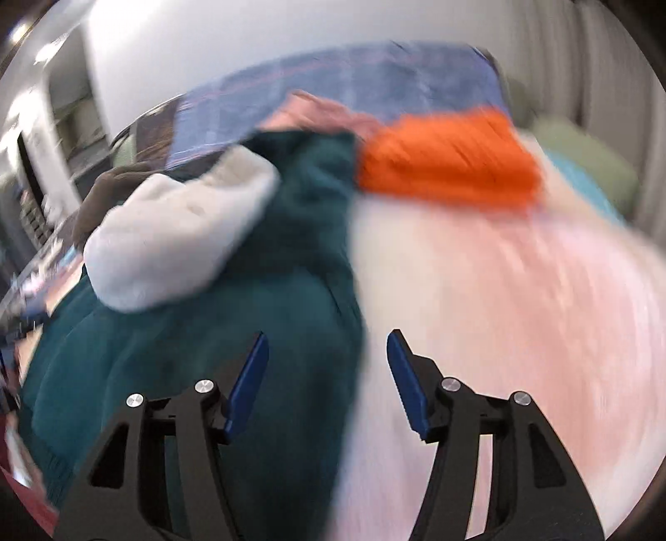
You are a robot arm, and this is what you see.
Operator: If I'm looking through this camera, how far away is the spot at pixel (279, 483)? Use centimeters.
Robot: Around 9.5 centimeters.
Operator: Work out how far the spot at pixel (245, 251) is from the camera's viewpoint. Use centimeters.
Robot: Approximately 21.8 centimeters.
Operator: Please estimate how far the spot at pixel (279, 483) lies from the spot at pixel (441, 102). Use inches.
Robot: I get 45.4 inches.
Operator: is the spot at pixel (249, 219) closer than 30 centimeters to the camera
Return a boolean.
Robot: true
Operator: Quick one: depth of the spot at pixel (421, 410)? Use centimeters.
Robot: Its depth is about 6.9 centimeters.
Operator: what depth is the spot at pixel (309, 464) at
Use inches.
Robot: I'd estimate 4.1 inches.
